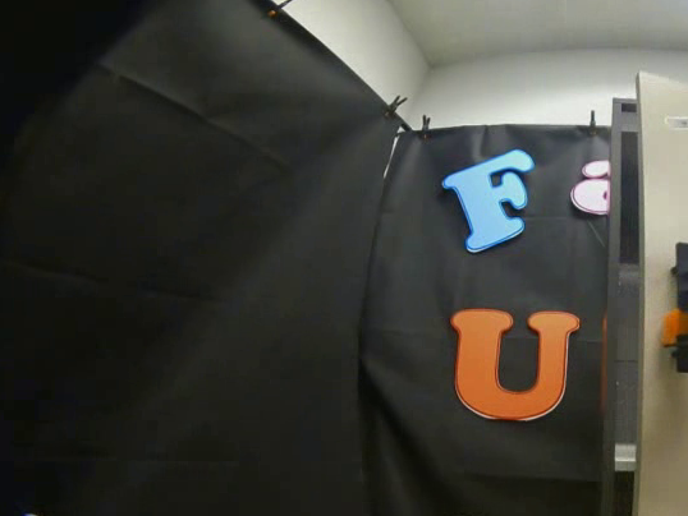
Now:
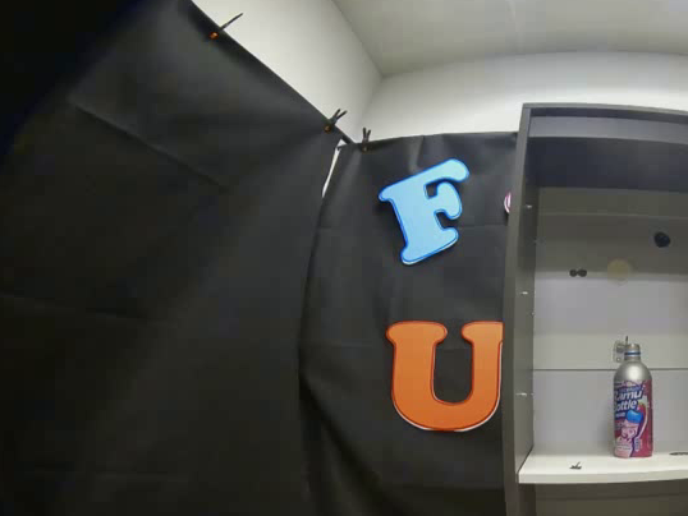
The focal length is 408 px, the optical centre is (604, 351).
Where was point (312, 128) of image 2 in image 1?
[373, 113]
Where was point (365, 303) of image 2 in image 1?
[428, 290]
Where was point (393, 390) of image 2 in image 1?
[456, 378]
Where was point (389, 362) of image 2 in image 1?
[453, 349]
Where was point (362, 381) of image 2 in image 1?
[424, 368]
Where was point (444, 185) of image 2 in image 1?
[509, 175]
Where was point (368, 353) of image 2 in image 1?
[432, 340]
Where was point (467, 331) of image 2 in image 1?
[533, 320]
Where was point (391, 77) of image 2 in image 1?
[441, 67]
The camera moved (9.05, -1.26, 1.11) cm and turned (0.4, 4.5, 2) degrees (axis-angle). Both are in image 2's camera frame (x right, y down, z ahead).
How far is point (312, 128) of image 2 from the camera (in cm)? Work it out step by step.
Same point in image 1: (373, 113)
Lens distortion: too large to triangulate
Depth by eye: about 83.1 cm
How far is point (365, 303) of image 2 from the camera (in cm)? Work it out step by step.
Same point in image 1: (428, 290)
Lens distortion: too large to triangulate
Depth by eye: about 90.6 cm
